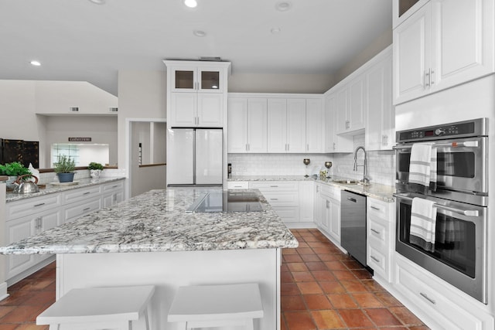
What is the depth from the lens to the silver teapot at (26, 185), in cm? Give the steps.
Opposite edges: (14, 188), (39, 188)
True span across the view ≈ 26.8 cm
Apparent span = 39 − 14 = 25 px
Focal length ≈ 250 px
Depth = focal length × true span ÷ apparent span = 250 × 26.8 ÷ 25 = 268.0 cm
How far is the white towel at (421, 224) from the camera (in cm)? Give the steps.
Opposite edges: (424, 198), (421, 248)
True span across the view ≈ 33.9 cm
Apparent span = √((424 − 421)² + (248 − 198)²) = 50 px
Depth = focal length × true span ÷ apparent span = 250 × 33.9 ÷ 50 = 169.5 cm
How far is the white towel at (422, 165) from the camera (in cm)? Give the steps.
Opposite edges: (424, 143), (424, 194)
True span across the view ≈ 35.2 cm
Apparent span = 194 − 143 = 51 px
Depth = focal length × true span ÷ apparent span = 250 × 35.2 ÷ 51 = 172.5 cm
